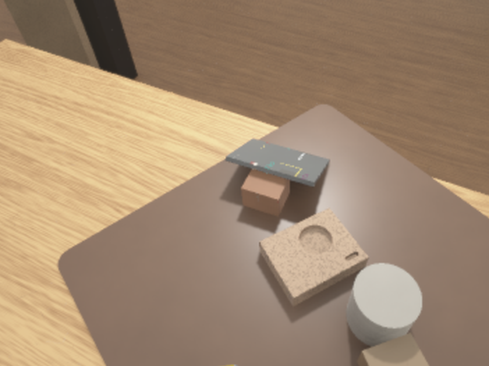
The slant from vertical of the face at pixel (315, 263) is 90 deg.
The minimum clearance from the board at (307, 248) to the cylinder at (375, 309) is 0.017 metres.
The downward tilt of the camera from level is 51 deg.
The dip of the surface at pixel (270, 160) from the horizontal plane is 28 deg.
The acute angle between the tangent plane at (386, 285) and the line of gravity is 90 deg.
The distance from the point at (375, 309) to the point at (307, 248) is 0.095 metres.
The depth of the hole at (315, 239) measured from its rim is 0.007 metres.
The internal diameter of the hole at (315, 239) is 0.032 metres.
